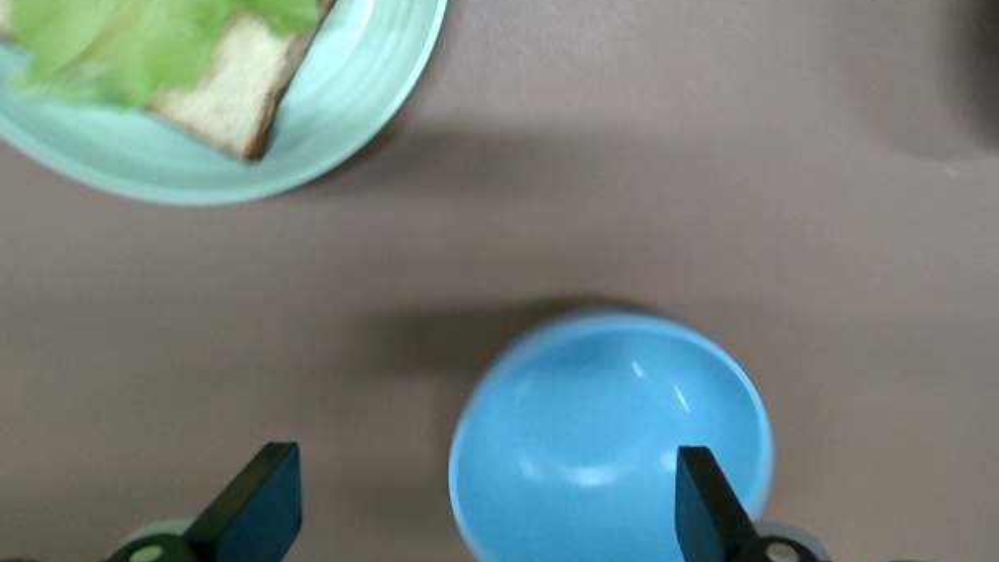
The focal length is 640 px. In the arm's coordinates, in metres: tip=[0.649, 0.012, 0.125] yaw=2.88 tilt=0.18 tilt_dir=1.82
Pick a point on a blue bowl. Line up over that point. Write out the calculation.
Blue bowl: pixel (575, 426)
Spot straight below the gripper: (482, 284)
Error right in the picture ≈ 0.042 m
Error up in the picture ≈ -0.068 m
Picture right, in the arm's axes = (cos(yaw), sin(yaw)) = (cos(2.88), sin(2.88)) = (-0.966, 0.259)
Picture up, in the arm's axes = (-sin(yaw), cos(yaw)) = (-0.259, -0.966)
Move = error right × picture right + error up × picture up = 0.042 × (-0.966, 0.259) + (-0.068) × (-0.259, -0.966) = (-0.023, 0.077) m
Target = tip + move = (0.649, 0.012) + (-0.023, 0.077) = (0.626, 0.089) m
Length of the move = √((-0.023)² + 0.077²) = 0.080 m
Lined up already (within 0.02 m)? 0.080 ≥ 0.02, so no
